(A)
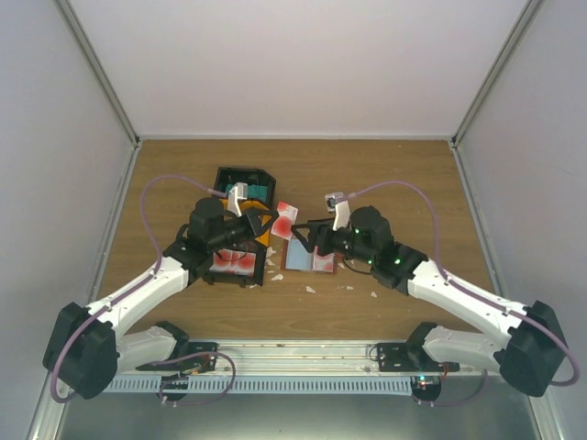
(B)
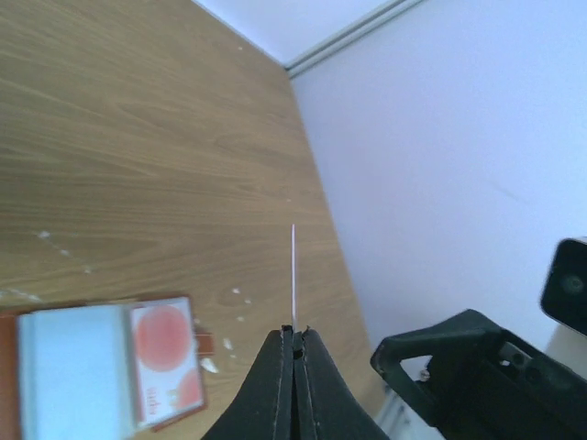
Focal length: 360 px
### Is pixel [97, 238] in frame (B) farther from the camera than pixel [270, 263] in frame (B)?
No.

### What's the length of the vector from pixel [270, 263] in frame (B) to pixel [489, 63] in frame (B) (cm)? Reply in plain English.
Just about 52.8cm.

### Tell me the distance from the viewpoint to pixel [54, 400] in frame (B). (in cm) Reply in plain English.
That's 22.2cm.

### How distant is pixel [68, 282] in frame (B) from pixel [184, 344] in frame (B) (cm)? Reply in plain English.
Around 11.0cm.

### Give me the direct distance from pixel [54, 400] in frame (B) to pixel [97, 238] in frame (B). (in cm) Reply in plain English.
Best guess: 11.9cm.

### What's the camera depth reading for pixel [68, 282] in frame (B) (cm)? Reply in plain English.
25.8cm.

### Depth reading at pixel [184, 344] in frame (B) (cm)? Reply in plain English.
Close to 31.8cm.

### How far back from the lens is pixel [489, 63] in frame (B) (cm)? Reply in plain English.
Looks like 63.1cm.

